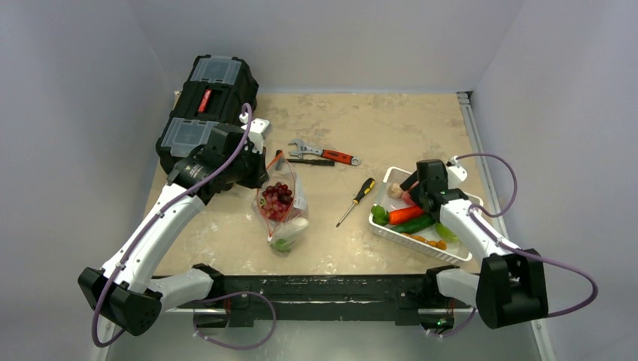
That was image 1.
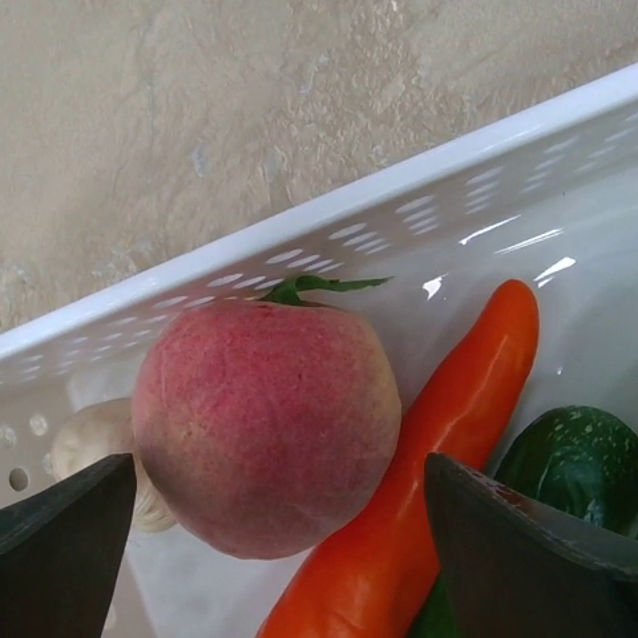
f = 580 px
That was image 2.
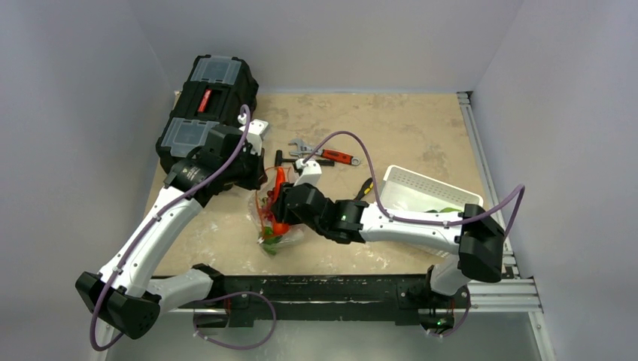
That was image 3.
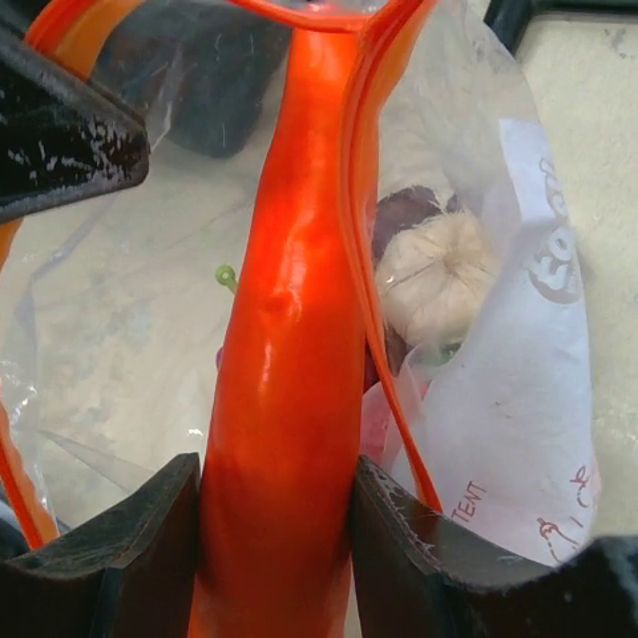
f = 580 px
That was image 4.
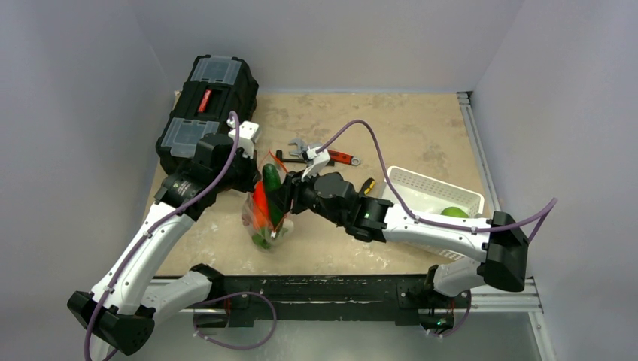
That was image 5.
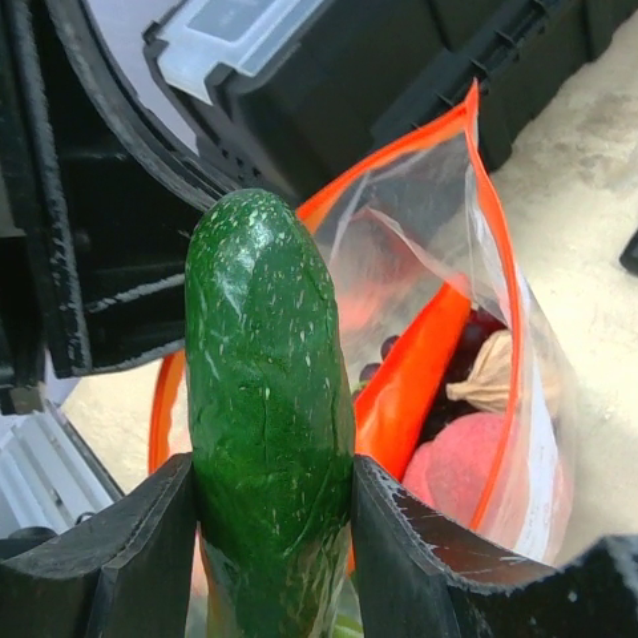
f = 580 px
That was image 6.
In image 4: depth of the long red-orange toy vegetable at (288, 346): 11 centimeters
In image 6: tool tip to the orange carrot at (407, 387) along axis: 11 centimeters
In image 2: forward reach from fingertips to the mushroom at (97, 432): 2 centimeters
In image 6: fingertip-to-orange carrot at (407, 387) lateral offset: Right 7 centimeters
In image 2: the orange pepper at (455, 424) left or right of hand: Right
